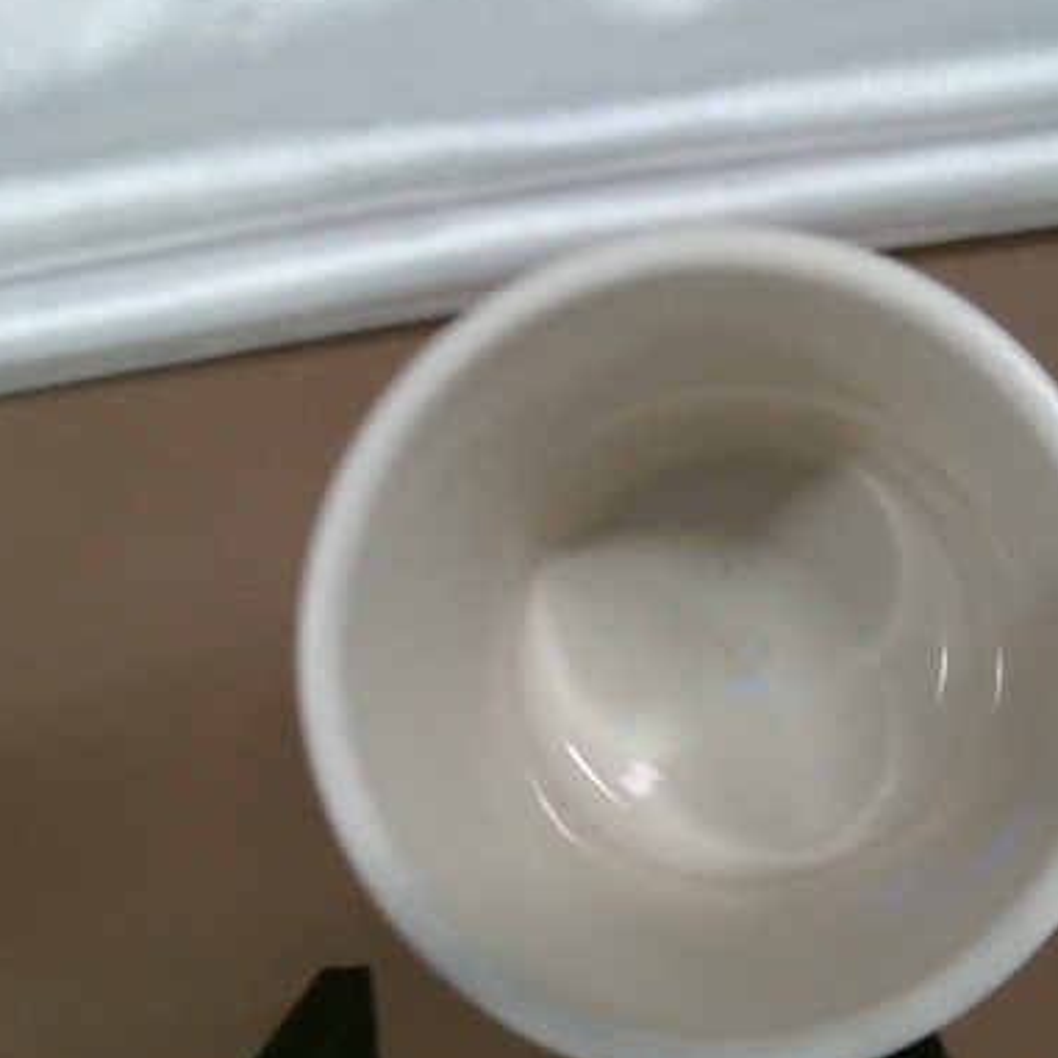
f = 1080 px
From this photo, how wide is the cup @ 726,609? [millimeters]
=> ~114mm
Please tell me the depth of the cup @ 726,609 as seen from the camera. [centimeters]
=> ~20.2cm
